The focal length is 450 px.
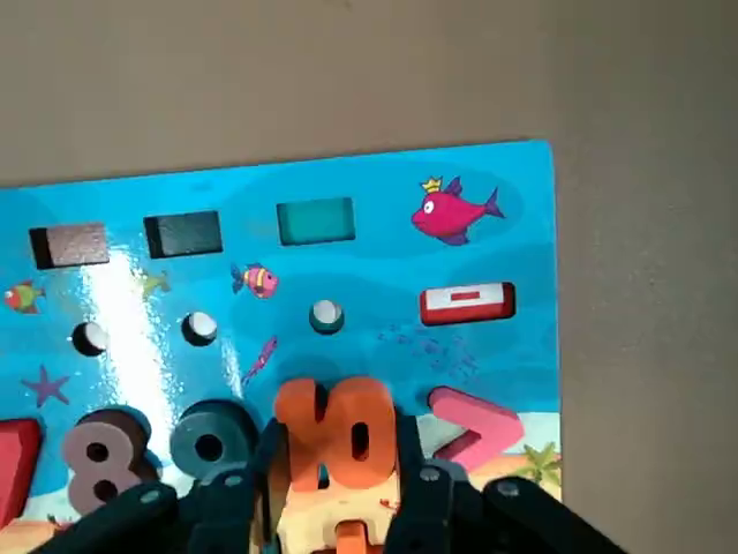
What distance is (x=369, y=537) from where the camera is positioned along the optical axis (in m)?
0.18

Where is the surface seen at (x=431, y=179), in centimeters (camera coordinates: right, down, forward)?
(2.1, -3.4, 15.2)

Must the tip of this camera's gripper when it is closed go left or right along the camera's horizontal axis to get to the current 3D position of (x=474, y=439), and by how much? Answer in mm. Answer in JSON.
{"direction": "right", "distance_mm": 46}

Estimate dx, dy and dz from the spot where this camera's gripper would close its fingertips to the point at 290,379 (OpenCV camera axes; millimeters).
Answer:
(-21, -18, 7)

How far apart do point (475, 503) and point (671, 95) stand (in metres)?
0.15

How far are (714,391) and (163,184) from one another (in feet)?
0.71

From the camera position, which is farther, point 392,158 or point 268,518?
point 392,158

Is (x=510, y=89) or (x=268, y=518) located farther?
(x=510, y=89)

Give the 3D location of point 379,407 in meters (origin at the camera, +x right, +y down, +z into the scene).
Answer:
(0.003, 0.042, 0.147)

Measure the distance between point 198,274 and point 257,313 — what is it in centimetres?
2.5

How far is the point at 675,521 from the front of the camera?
0.18 m

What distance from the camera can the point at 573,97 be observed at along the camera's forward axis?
0.15 m

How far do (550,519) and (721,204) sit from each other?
0.14 m

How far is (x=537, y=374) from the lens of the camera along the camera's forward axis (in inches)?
6.47

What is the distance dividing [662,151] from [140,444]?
8.46 inches

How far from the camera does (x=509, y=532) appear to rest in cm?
9.4

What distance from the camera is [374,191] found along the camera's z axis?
153 mm

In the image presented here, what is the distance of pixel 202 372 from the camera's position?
0.16m

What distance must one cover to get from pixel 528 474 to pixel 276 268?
12.4 centimetres

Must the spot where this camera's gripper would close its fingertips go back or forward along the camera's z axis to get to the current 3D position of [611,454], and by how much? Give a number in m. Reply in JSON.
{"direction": "forward", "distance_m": 0.019}

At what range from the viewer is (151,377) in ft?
0.53

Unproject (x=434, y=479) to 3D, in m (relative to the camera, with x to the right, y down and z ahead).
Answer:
(0.015, 0.047, 0.104)

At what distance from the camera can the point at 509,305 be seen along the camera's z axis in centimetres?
16.2

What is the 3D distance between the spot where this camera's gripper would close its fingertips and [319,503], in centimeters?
4.0

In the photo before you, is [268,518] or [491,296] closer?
[268,518]
